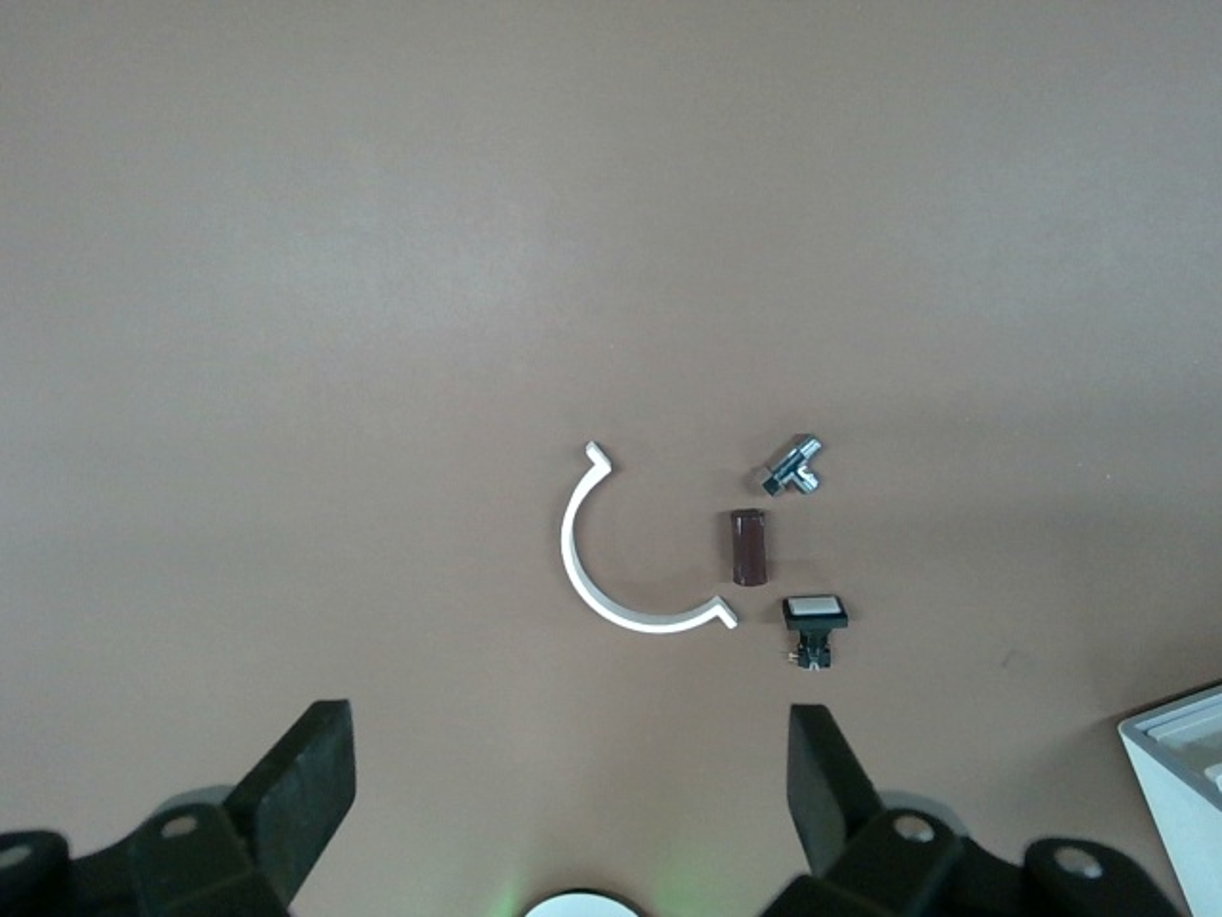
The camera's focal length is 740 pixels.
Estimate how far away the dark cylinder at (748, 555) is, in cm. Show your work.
Physical size ≈ 6.5 cm
Edge pixels: (747, 509), (750, 585)
Size in the image = √((750 − 747)² + (585 − 509)²) = 76 px
Distance from the camera = focal length × physical size ÷ size in the image = 740 × 6.5 ÷ 76 = 63.3 cm
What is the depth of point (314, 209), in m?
0.614
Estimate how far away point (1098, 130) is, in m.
0.564
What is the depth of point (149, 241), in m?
0.628
